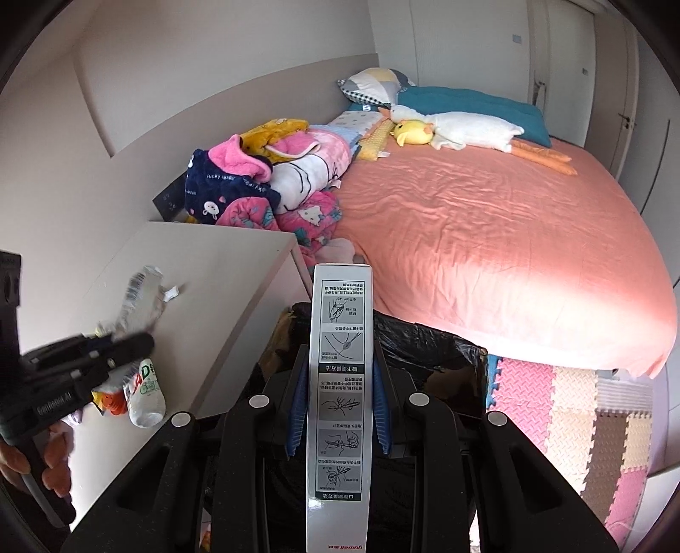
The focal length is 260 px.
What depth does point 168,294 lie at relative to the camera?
13.40 inches

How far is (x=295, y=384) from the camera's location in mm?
88

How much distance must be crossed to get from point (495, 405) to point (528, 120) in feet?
5.311

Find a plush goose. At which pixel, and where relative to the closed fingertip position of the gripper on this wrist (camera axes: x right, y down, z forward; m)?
[463,129], offset (0.635, -0.852, 0.940)

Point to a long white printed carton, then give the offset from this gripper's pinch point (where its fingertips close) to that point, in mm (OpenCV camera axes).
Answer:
[340, 383], offset (-1, 3, -28)

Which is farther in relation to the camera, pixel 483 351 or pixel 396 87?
pixel 396 87

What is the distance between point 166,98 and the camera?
464 millimetres

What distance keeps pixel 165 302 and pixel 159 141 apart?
507 millimetres

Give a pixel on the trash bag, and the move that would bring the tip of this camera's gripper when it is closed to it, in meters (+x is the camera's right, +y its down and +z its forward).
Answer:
(442, 345), offset (0.143, 0.047, 0.215)

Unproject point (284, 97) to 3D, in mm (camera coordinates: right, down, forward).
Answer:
(-254, -848, 928)

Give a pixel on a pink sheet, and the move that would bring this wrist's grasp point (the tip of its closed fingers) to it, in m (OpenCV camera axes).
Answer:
(488, 238), offset (0.462, -0.188, 0.586)

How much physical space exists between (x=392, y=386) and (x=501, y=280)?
0.724 metres

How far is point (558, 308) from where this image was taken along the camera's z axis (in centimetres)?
59.4

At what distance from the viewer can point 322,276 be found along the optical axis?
11.5 cm

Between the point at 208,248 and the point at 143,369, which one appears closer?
the point at 143,369

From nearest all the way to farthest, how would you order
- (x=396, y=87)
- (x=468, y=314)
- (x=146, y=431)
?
(x=146, y=431)
(x=468, y=314)
(x=396, y=87)

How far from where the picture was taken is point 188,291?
1.161 feet

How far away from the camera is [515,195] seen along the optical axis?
0.826 m

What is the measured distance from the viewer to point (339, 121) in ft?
4.188

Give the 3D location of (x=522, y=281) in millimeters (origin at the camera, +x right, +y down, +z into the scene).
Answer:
(528, -13, 627)

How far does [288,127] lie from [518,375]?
4.226ft

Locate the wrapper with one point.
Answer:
(136, 302)
